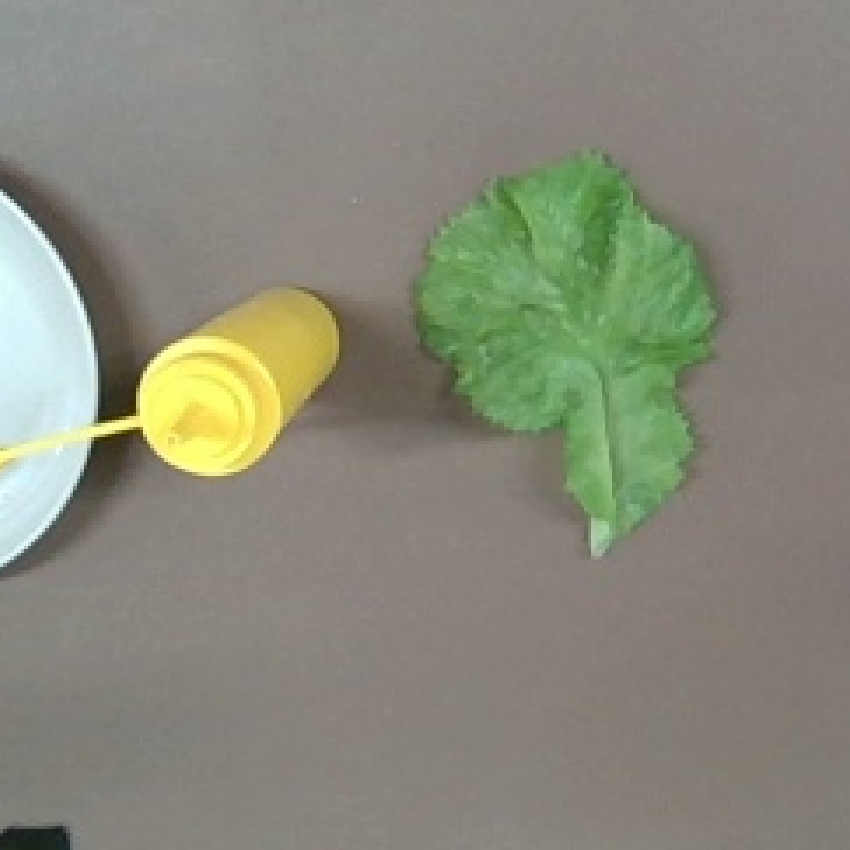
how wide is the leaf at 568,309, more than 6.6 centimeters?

Yes

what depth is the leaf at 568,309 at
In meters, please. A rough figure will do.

It's 0.57 meters away.

